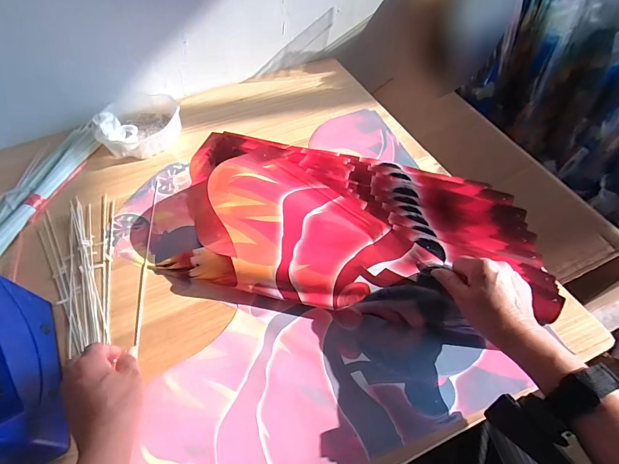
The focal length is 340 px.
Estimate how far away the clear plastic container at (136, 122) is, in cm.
67.9
